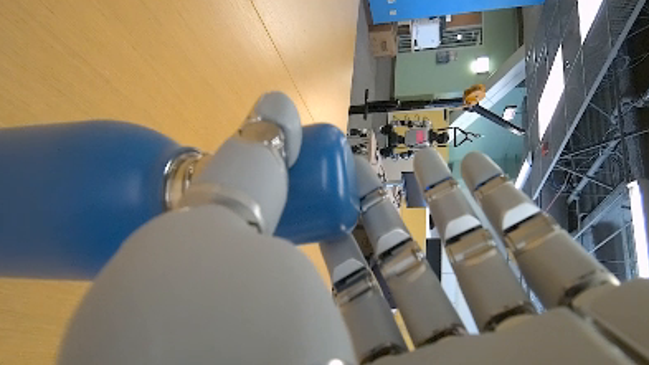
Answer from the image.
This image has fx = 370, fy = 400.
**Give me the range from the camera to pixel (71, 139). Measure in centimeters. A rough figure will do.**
Looks like 15 centimeters.

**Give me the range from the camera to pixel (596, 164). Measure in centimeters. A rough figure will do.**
Looks like 422 centimeters.

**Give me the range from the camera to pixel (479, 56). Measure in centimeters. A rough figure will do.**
Looks like 552 centimeters.

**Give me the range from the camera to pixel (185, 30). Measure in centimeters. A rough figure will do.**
Looks like 50 centimeters.

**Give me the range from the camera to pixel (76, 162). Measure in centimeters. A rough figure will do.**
Looks like 15 centimeters.

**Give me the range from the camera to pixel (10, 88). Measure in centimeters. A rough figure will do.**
Looks like 30 centimeters.

